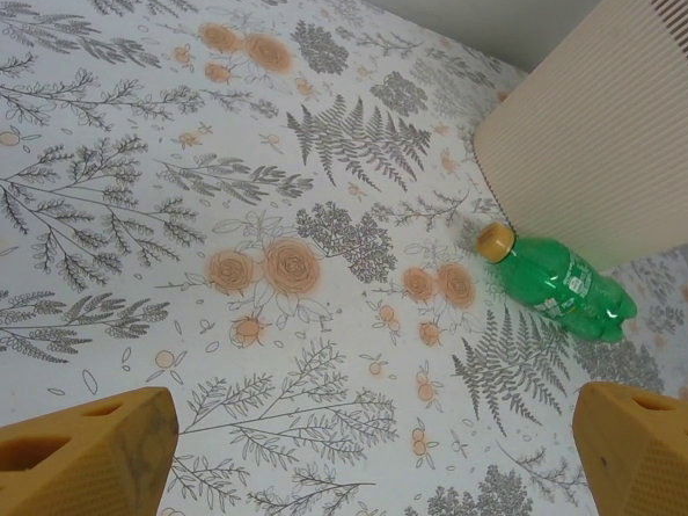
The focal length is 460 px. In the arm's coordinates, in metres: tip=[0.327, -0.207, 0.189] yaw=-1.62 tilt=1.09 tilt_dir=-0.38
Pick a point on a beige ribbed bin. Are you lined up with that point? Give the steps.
Beige ribbed bin: at (608, 155)
Spot straight below the gripper: (185, 473)
Gap right in the picture ≈ 0.258 m
Gap up in the picture ≈ 0.228 m
Picture right, in the arm's axes = (cos(yaw), sin(yaw)) = (cos(-1.62), sin(-1.62)) = (-0.049, -0.999)
Picture up, in the arm's axes = (-sin(yaw), cos(yaw)) = (0.999, -0.049)
Move = gap right × picture right + gap up × picture up = 0.258 × (-0.049, -0.999) + 0.228 × (0.999, -0.049) = (0.215, -0.269) m
New position = tip + move = (0.327, -0.207) + (0.215, -0.269) = (0.542, -0.476) m
Length of the move = √(0.215² + (-0.269)²) = 0.344 m
Lined up (within 0.02 m)? 0.344 ≥ 0.02, so no
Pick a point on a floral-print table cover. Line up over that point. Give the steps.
Floral-print table cover: at (246, 197)
Spot straight below the gripper: (185, 473)
Gap right in the picture ≈ 0.007 m
Gap up in the picture ≈ 0.170 m
Picture right, in the arm's axes = (cos(yaw), sin(yaw)) = (cos(-1.62), sin(-1.62)) = (-0.049, -0.999)
Picture up, in the arm's axes = (-sin(yaw), cos(yaw)) = (0.999, -0.049)
Move = gap right × picture right + gap up × picture up = 0.007 × (-0.049, -0.999) + 0.170 × (0.999, -0.049) = (0.169, -0.015) m
New position = tip + move = (0.327, -0.207) + (0.169, -0.015) = (0.496, -0.222) m
Length of the move = √(0.169² + (-0.015)²) = 0.170 m
Lined up to begin with (within 0.02 m)? 0.170 ≥ 0.02, so no
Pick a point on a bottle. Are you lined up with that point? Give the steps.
Bottle: at (539, 271)
Spot straight below the gripper: (185, 473)
Gap right in the picture ≈ 0.241 m
Gap up in the picture ≈ 0.153 m
Picture right, in the arm's axes = (cos(yaw), sin(yaw)) = (cos(-1.62), sin(-1.62)) = (-0.049, -0.999)
Picture up, in the arm's axes = (-sin(yaw), cos(yaw)) = (0.999, -0.049)
Move = gap right × picture right + gap up × picture up = 0.241 × (-0.049, -0.999) + 0.153 × (0.999, -0.049) = (0.141, -0.248) m
New position = tip + move = (0.327, -0.207) + (0.141, -0.248) = (0.468, -0.455) m
Length of the move = √(0.141² + (-0.248)²) = 0.285 m
Lined up (within 0.02 m)? 0.285 ≥ 0.02, so no
